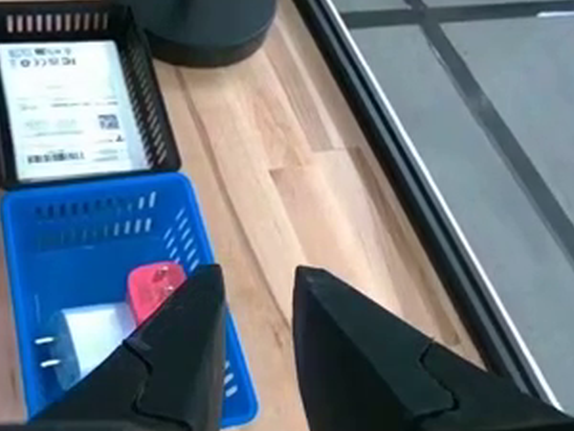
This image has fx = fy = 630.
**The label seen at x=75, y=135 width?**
80mm

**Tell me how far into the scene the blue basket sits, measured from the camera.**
397mm

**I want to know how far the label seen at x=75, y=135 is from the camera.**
403mm

